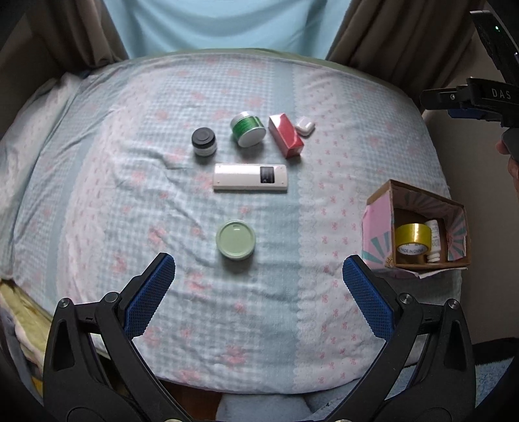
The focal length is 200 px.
Operator: If a scanner moves across this frame left to right, which of the white remote or the yellow tape roll gets scanned earlier?
Robot: The white remote.
Operator: With columns numbered from the right edge, is the column shift that would bring the yellow tape roll to the centre negative or positive?
Robot: Positive.
